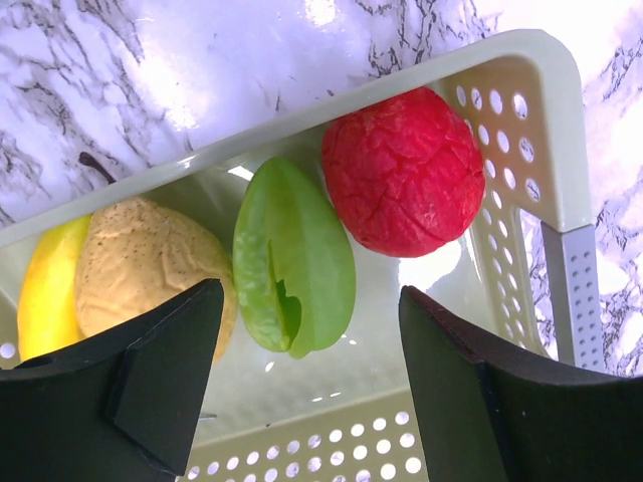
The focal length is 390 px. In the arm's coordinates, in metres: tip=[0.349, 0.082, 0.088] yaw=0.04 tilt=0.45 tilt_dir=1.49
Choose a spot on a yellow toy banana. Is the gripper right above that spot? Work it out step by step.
Yellow toy banana: at (47, 326)
Going straight down, the gripper lands at: (306, 267)
Gap right in the picture ≈ -0.123 m
Gap up in the picture ≈ -0.031 m
Picture right, in the arm's axes = (cos(yaw), sin(yaw)) = (cos(0.04), sin(0.04)) = (0.999, 0.040)
Picture up, in the arm's axes = (-sin(yaw), cos(yaw)) = (-0.040, 0.999)
Move = gap right · picture right + gap up · picture up = -0.123 · (0.999, 0.040) + (-0.031) · (-0.040, 0.999) = (-0.122, -0.036) m
New position = tip + move = (0.349, 0.082) + (-0.122, -0.036) = (0.227, 0.046) m
Length of the move = √((-0.122)² + (-0.036)²) = 0.127 m
Lined up (within 0.02 m)? 0.127 ≥ 0.02, so no
